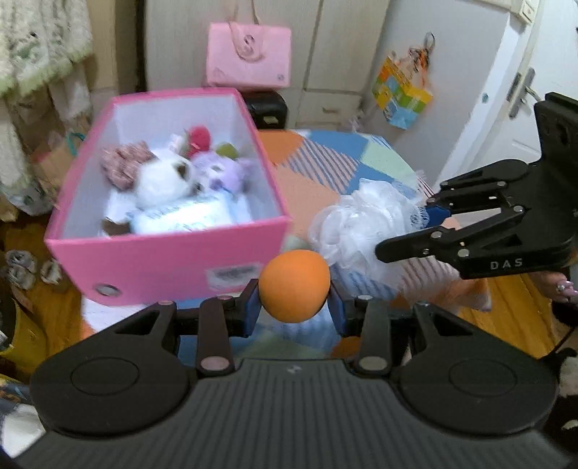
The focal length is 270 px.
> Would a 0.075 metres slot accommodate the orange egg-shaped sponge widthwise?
Yep.
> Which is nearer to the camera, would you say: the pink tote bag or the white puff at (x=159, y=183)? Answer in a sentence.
When the pink tote bag and the white puff at (x=159, y=183) are compared by distance to the camera, the closer is the white puff.
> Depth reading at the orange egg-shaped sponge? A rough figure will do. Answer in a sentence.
Measured from the camera, the orange egg-shaped sponge is 0.13 metres away.
